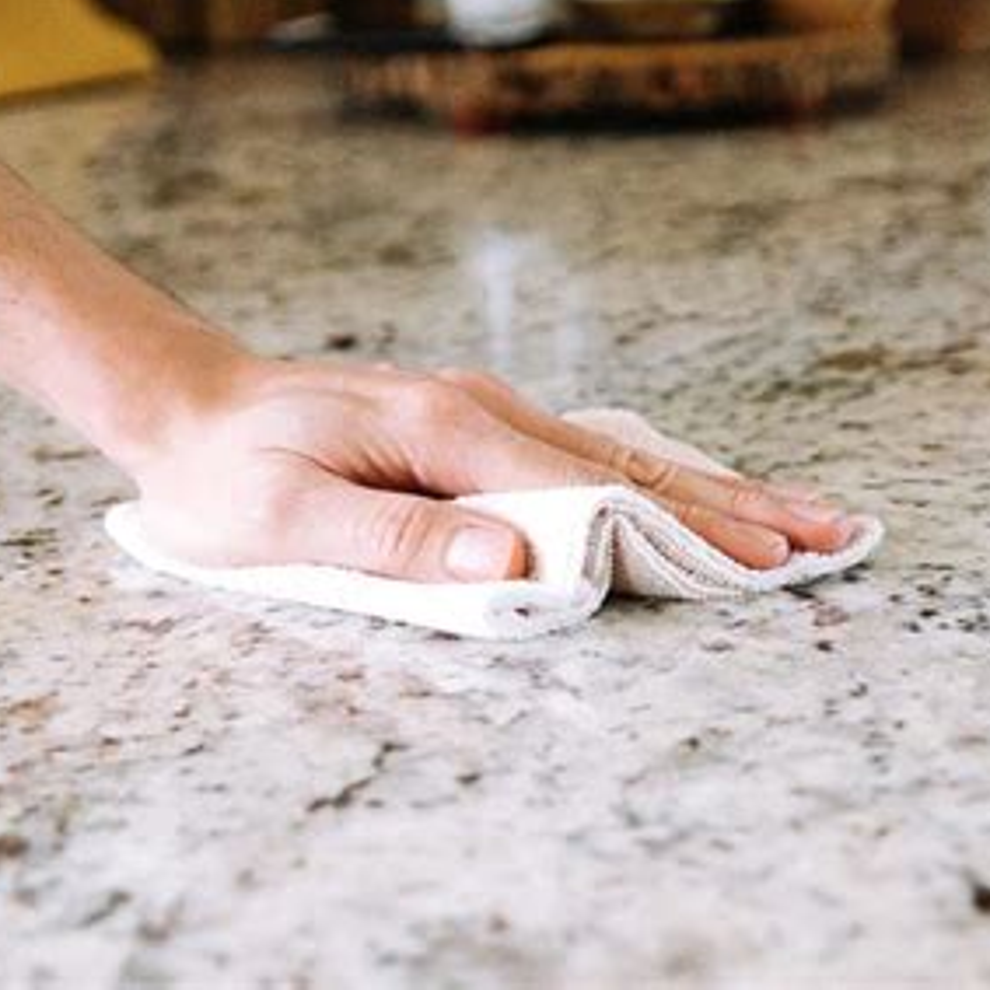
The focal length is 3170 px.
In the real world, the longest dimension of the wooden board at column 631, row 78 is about 0.28 m.
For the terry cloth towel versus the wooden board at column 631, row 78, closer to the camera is the terry cloth towel.
